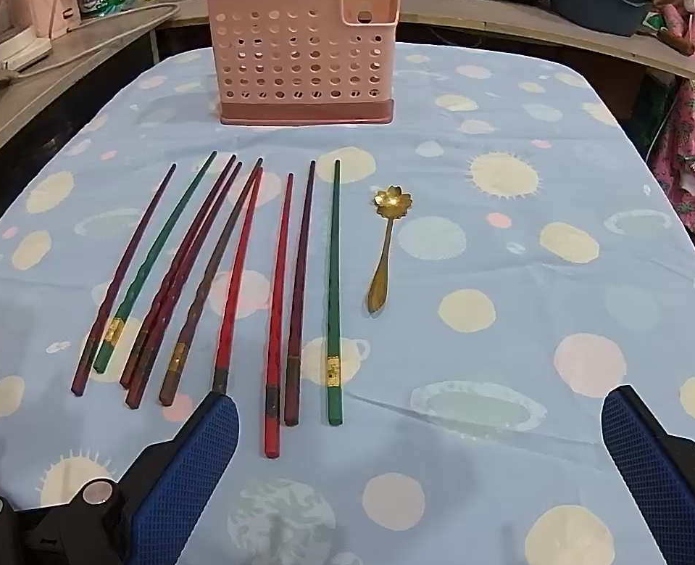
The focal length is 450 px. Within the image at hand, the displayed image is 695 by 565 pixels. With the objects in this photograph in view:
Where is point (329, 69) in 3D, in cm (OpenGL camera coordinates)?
(-2.3, 20.2, -39.7)

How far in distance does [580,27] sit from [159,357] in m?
0.89

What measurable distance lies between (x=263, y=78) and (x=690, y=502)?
0.45 metres

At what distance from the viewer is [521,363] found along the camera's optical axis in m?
0.24

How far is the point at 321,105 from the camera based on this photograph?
428 millimetres

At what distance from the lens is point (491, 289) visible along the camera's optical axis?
0.28 meters

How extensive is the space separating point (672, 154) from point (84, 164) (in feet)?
3.51

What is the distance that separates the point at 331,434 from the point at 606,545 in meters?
0.15

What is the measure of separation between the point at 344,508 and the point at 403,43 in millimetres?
643

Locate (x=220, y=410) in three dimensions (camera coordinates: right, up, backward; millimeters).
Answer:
(-32, -31, -105)

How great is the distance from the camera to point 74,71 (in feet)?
1.58

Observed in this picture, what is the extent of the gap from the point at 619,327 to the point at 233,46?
415mm

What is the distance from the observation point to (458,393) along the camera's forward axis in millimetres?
236

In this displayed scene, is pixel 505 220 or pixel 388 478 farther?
pixel 505 220

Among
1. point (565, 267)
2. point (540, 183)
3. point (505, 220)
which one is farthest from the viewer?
point (540, 183)

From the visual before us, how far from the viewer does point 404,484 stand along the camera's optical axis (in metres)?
0.20

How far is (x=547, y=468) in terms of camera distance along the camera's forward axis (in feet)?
0.66

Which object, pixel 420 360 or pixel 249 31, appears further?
pixel 249 31

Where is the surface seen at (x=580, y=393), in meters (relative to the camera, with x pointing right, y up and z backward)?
(0.132, -0.065, -0.227)

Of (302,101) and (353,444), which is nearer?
(353,444)

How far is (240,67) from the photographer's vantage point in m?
0.41

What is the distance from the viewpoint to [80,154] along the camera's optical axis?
1.442ft

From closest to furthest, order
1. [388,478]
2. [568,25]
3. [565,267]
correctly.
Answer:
[388,478], [565,267], [568,25]
